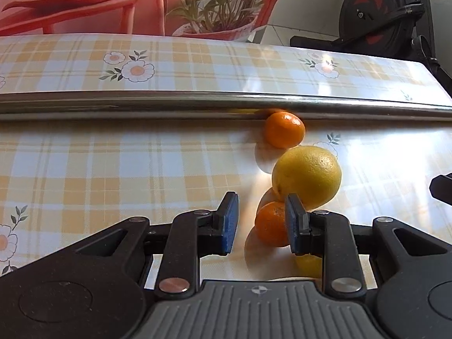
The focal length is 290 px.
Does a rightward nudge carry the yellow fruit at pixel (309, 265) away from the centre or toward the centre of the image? away from the centre
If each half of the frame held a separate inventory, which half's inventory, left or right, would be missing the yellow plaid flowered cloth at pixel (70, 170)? right
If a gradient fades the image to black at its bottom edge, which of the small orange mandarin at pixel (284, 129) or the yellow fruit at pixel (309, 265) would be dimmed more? the yellow fruit
